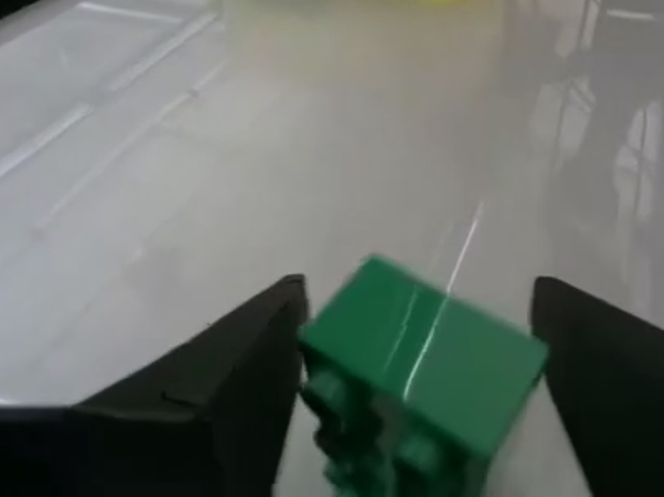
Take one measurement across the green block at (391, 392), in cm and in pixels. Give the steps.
Physical size ≈ 3.1 cm
Edges: (302, 346), (497, 447)
Size in pixels = √((497 - 302)² + (447 - 346)²) = 220 px
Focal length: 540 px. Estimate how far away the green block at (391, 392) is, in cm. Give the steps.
Depth = focal length · physical size / size in pixels = 540 · 3.1 / 220 = 7.6 cm
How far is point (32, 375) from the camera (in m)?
0.142
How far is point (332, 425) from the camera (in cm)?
8.1
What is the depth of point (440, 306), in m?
0.078
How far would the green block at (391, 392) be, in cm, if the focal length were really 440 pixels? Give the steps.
Depth = focal length · physical size / size in pixels = 440 · 3.1 / 220 = 6.2 cm
